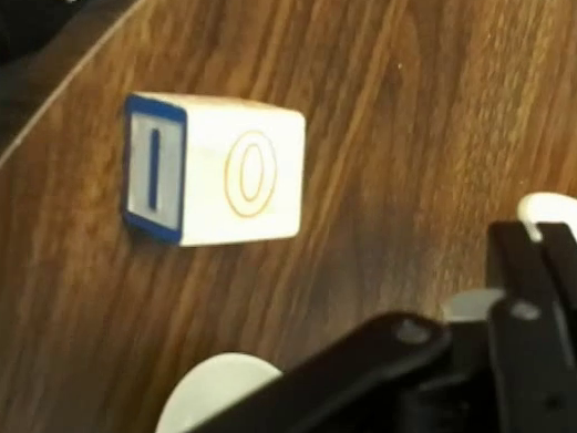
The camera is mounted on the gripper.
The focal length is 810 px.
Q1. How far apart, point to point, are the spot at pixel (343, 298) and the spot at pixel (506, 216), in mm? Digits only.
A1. 85

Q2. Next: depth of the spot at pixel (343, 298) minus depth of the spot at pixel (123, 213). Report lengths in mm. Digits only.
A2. 54

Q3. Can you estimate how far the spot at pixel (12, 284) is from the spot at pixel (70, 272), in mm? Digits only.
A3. 13

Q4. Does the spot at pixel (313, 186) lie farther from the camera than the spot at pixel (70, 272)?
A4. Yes.

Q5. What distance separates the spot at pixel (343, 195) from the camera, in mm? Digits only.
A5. 246

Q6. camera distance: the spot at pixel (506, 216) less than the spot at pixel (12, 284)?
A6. No.

